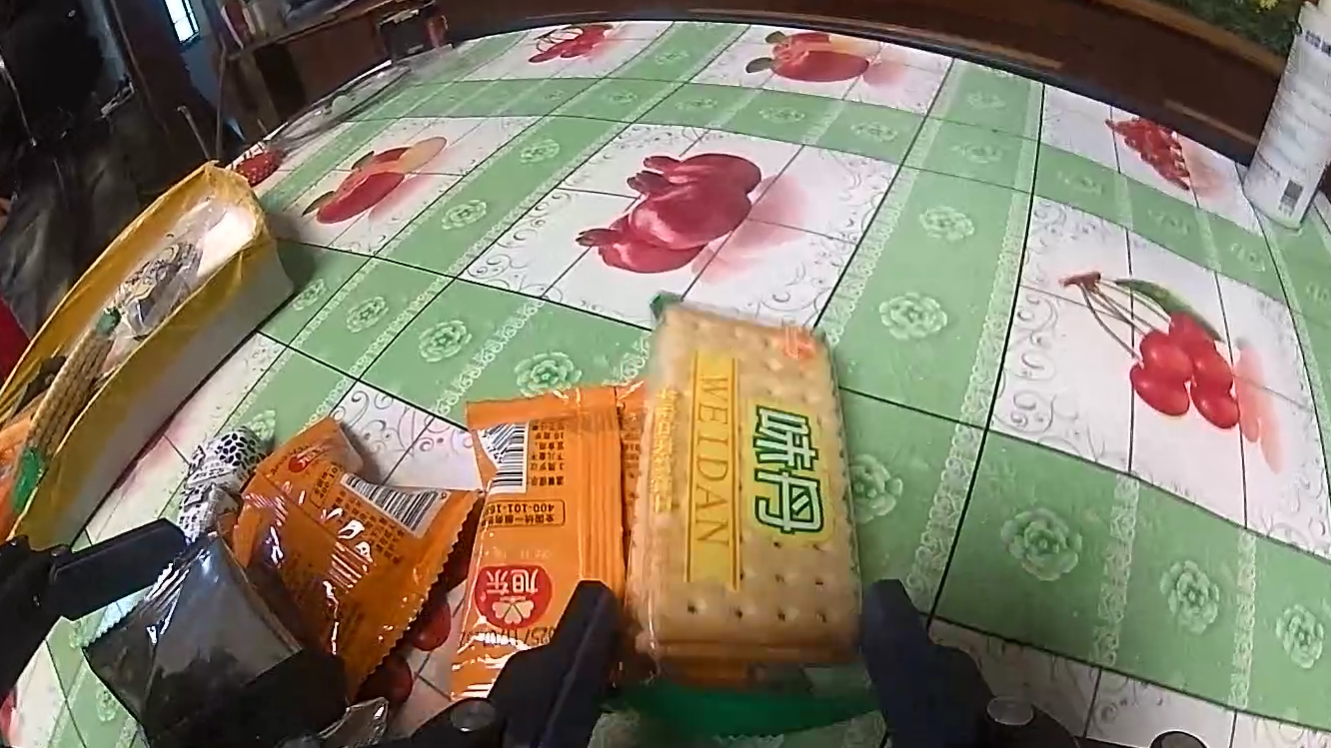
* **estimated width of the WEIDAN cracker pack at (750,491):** 4.8 centimetres
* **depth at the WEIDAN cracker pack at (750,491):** 13.0 centimetres
